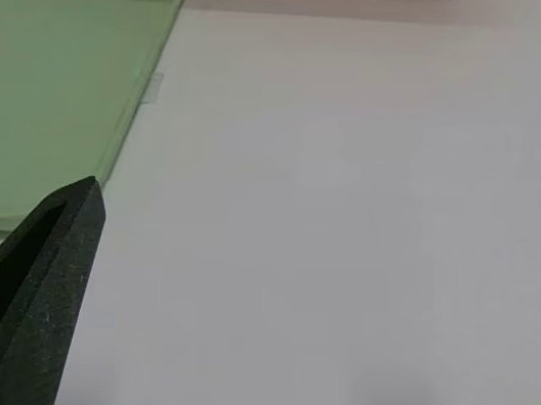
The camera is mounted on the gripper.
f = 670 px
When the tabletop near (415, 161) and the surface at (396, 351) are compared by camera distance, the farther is the tabletop near (415, 161).
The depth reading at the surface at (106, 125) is 324 mm.
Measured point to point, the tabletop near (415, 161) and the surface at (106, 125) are 149 mm apart.
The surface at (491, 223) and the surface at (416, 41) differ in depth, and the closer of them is the surface at (491, 223).
